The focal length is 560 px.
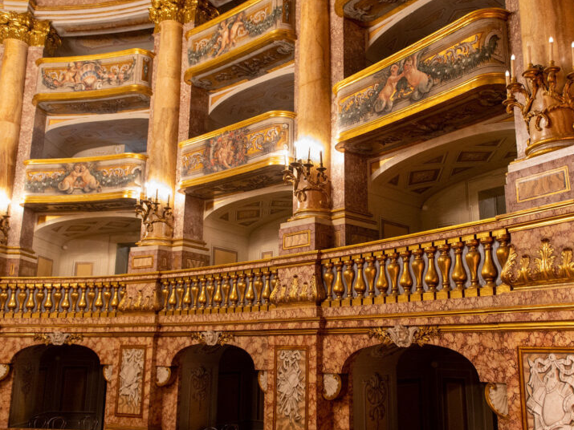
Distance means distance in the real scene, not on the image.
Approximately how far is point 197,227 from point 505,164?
6.47m

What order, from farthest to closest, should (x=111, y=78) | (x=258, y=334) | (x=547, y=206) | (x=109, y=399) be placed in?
(x=111, y=78)
(x=109, y=399)
(x=258, y=334)
(x=547, y=206)

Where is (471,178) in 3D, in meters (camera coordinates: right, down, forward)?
(3.46, -0.68, 10.36)

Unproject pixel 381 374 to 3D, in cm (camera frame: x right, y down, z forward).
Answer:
(138, 232, 807)

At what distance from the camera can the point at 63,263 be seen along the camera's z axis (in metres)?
15.7

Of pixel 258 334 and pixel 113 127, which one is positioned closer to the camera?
pixel 258 334

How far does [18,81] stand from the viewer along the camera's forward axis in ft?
47.1

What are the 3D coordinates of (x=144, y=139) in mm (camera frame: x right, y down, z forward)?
(-4078, -2158, 16435)

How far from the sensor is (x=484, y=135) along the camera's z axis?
821 cm

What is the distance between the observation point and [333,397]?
7.44 metres

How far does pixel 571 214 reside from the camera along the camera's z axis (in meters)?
5.06

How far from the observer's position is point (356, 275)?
7485 mm

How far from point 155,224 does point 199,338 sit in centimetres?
331

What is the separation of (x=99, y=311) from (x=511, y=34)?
8.67m

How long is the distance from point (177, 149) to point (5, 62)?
555 cm

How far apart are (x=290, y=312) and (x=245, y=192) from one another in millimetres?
4556

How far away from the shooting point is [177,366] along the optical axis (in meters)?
10.1

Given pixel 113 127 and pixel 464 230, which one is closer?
pixel 464 230

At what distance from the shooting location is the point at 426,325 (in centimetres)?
645

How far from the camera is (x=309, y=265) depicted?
26.3 ft

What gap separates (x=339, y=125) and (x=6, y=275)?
8661mm

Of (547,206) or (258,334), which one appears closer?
(547,206)

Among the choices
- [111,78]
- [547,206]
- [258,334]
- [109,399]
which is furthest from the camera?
[111,78]
